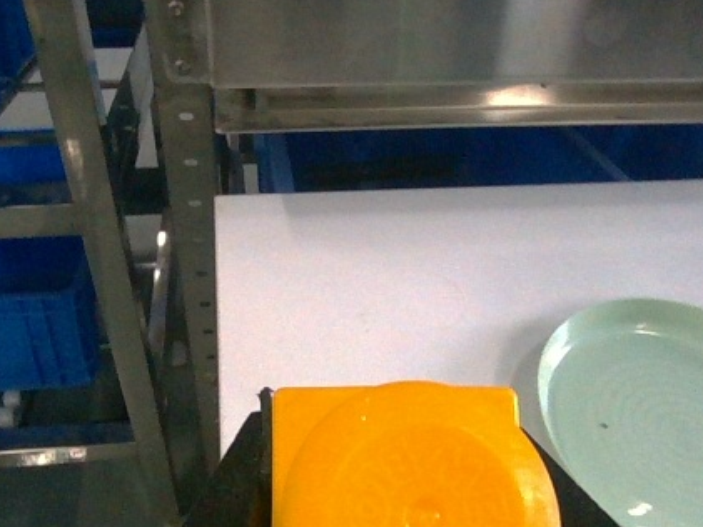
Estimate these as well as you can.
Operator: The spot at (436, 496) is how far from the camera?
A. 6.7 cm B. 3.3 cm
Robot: A.
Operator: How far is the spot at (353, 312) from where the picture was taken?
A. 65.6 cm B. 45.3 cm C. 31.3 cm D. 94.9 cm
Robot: B.
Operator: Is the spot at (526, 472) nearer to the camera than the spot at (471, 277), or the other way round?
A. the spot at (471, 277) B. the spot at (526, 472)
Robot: B.
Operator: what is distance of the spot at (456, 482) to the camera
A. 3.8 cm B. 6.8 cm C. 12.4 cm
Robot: B.
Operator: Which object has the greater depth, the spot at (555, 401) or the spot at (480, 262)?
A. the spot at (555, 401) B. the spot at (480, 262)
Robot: B.
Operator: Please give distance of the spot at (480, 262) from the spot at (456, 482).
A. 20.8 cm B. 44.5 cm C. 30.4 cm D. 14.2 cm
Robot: B.
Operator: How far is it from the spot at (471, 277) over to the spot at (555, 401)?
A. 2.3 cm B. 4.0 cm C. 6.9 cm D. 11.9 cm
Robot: D.
